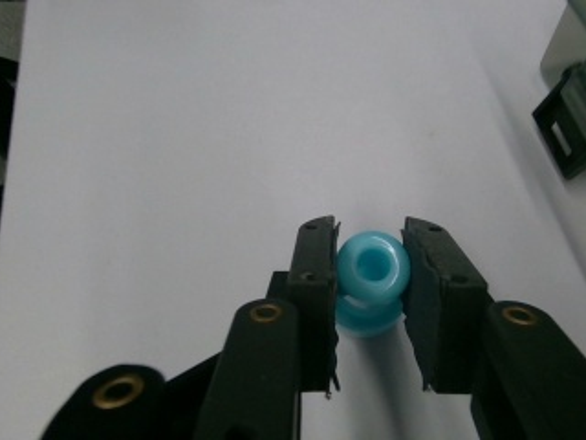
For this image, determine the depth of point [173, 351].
Close to 13.5 cm.
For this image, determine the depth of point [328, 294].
The camera is 6.6 cm from point [328, 294].
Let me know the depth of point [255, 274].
I'd say 13.9 cm.
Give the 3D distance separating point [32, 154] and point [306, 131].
About 12.0 cm.
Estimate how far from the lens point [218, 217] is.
Roughly 15.0 cm from the viewpoint.
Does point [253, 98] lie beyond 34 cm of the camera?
no
